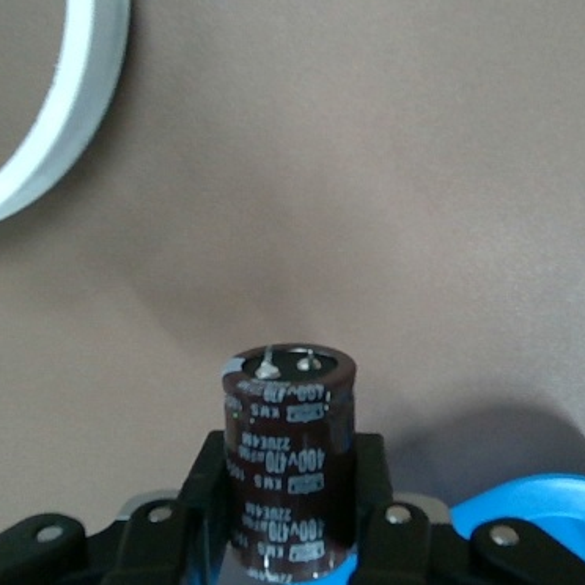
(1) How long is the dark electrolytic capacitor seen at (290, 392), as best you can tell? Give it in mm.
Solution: 51
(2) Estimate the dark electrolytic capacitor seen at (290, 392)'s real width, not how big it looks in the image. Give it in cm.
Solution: 2.8
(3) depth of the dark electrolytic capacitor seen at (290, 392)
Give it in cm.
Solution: 12.3
